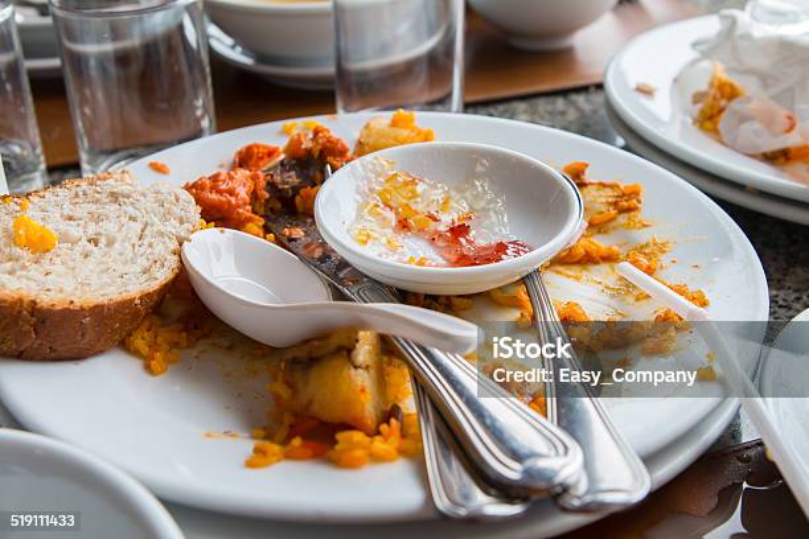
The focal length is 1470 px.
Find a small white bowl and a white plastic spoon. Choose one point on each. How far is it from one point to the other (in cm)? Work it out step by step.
Small white bowl: at (458, 164), depth: about 59.9 cm
White plastic spoon: at (299, 297), depth: about 54.1 cm
Offset in the image plane: about 8.1 cm
Depth offset = 59.9 - 54.1 = 5.8 cm
Distance = sqrt(offset in the image plane^2 + depth offset^2) = sqrt(8.1^2 + 5.8^2) = 10.0 cm
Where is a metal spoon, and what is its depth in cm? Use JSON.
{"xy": [587, 424], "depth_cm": 46.8}
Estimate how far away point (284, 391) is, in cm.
49.2
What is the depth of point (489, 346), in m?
0.53
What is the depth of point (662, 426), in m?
0.48
